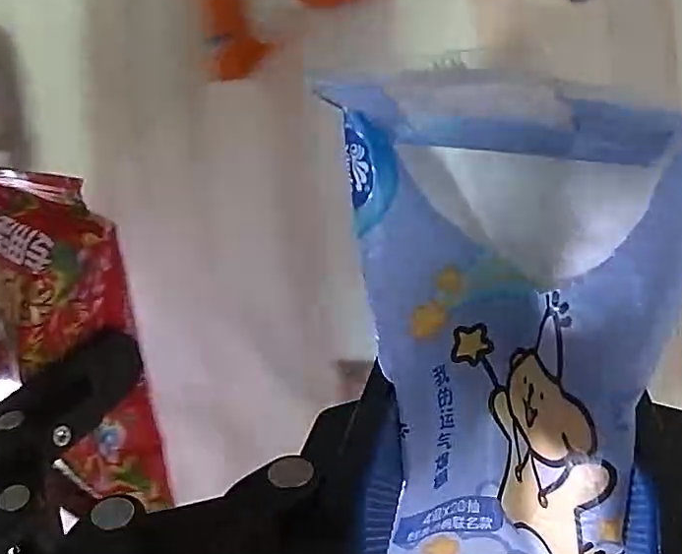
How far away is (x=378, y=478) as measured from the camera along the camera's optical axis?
90 mm

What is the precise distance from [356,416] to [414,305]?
2.1 centimetres

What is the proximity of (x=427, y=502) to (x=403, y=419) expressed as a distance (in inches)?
0.67

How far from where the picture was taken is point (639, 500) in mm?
80

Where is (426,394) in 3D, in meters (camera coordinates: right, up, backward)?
(0.014, -0.020, -0.100)

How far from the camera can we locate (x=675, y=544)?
0.064m

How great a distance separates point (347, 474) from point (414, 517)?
26mm

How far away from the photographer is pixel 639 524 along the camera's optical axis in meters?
0.079

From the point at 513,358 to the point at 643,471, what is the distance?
2.8cm

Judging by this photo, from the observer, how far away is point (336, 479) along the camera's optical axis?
0.283 ft

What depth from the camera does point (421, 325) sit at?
0.098 m

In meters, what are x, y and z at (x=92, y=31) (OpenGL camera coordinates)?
(-0.105, 0.091, -0.216)

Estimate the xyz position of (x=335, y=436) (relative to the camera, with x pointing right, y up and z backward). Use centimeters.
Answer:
(-0.2, -2.6, -9.6)

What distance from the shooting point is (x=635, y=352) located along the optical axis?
0.088m

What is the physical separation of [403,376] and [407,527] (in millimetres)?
31

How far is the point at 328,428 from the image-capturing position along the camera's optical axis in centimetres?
9.8

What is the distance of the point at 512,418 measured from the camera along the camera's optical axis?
3.81 inches
